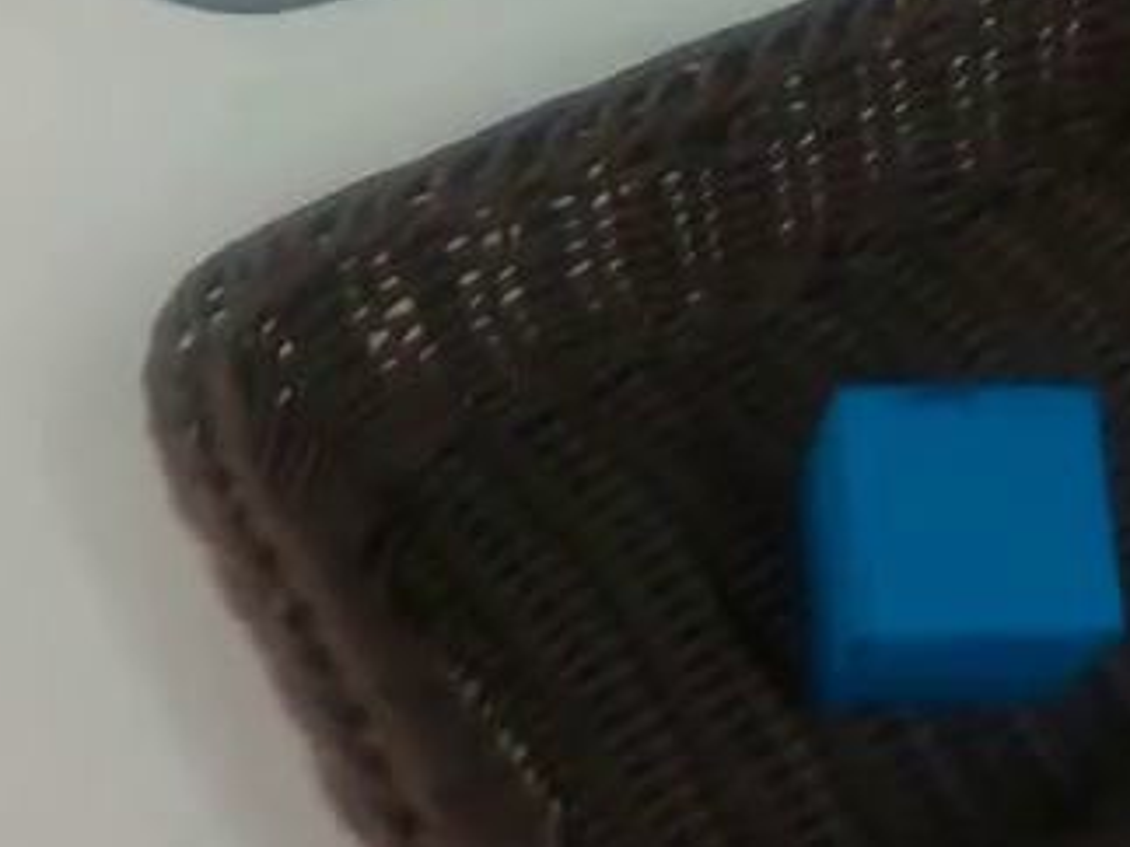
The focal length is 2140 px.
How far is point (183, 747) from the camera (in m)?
0.426
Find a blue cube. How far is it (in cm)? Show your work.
Position in the image: (963, 586)
Edges: (806, 549), (1113, 539)
Apparent size = √((1113 − 806)² + (549 − 539)²) = 307 px
True size ≈ 5.7 cm
Depth = focal length × true size / apparent size = 2140 × 5.7 / 307 = 39.7 cm
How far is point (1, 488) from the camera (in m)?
0.444
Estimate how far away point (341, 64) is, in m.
0.495
